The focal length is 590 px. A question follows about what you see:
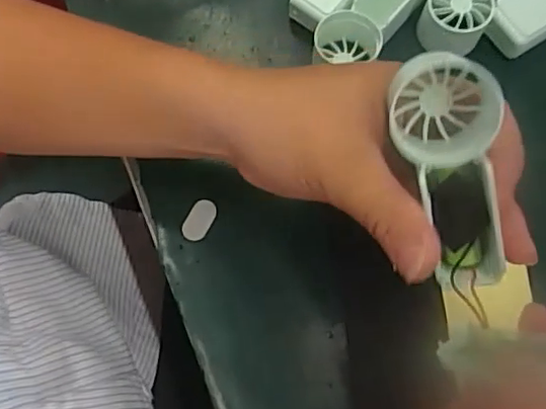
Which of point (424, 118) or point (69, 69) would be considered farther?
point (69, 69)

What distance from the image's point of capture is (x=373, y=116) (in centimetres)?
25.0

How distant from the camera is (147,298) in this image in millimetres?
482

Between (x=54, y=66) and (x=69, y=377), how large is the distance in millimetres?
164

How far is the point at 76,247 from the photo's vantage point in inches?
18.39

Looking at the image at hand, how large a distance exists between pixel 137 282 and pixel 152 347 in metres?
0.056

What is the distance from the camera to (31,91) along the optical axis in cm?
28.5

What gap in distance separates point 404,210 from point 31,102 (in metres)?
0.186

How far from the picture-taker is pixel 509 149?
24.3 cm

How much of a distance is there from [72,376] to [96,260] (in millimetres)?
169

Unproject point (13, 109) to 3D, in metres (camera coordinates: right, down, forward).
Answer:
(-0.130, -0.047, 0.287)

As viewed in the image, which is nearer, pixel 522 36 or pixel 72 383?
pixel 72 383

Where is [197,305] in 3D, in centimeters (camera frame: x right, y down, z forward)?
(-4.4, 5.8, 34.2)

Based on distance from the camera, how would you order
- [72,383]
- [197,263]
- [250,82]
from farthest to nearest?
[197,263] → [72,383] → [250,82]

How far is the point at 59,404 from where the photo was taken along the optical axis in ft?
0.980

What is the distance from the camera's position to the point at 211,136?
0.279 meters

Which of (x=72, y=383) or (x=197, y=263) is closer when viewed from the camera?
(x=72, y=383)

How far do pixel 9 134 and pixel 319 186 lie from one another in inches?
6.33

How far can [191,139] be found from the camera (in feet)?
0.933

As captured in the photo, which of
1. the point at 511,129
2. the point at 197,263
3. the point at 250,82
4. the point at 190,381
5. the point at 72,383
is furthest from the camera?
the point at 190,381

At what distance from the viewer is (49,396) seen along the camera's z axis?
0.294 m

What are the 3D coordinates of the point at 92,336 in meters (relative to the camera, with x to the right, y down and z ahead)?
(-0.109, 0.080, 0.353)
